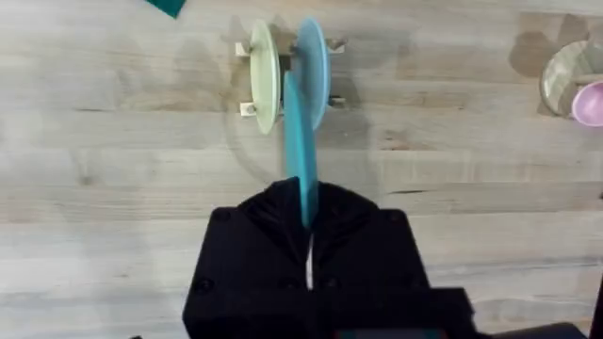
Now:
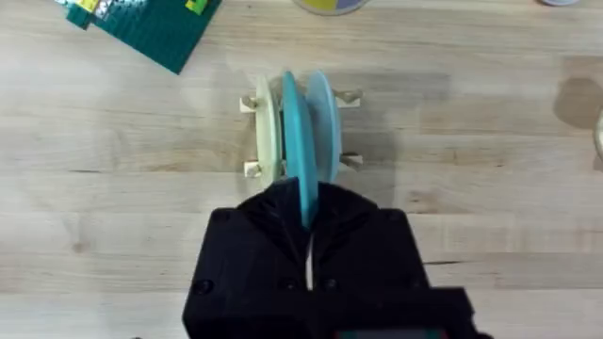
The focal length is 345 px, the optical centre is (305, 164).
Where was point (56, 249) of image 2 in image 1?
[66, 182]
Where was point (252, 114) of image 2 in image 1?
[247, 57]
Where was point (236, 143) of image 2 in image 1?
[231, 85]
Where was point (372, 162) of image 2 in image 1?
[353, 104]
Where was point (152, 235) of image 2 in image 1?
[156, 169]
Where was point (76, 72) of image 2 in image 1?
[75, 12]
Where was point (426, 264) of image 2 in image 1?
[396, 193]
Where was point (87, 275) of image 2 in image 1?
[97, 205]
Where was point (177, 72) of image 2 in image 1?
[174, 15]
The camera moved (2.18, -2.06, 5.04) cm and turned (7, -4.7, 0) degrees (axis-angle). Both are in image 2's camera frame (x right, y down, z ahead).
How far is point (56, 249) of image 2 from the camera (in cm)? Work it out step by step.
In image 1: (66, 182)
Lens distortion: small
With the camera's turn undone = (66, 182) rotated by (-7, 4.7, 0) degrees = (103, 223)
Disparity in x = 103 − 56 = 47 px
Pixels from centre = 103 − 305 = -202 px
Depth = (focal length × move right − pixels from centre × move ahead) ÷ disparity = (345 × 2.18 − (-202) × 5.04) ÷ 47 = (752.1 − (-1018.08)) ÷ 47 = 1770.18 ÷ 47 = 37.7 cm
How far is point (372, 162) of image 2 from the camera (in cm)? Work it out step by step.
In image 1: (353, 104)
Lens distortion: small
With the camera's turn undone = (353, 104) rotated by (-7, 4.7, 0) degrees = (381, 146)
Disparity in y = 146 − 162 = -16 px
Pixels from centre = 146 − 164 = -18 px
Depth = (focal length × move down − pixels from centre × move ahead) ÷ disparity = (345 × (-2.06) − (-18) × 5.04) ÷ (-16) = (-710.7 − (-90.72)) ÷ (-16) = -619.98 ÷ (-16) = 38.7 cm
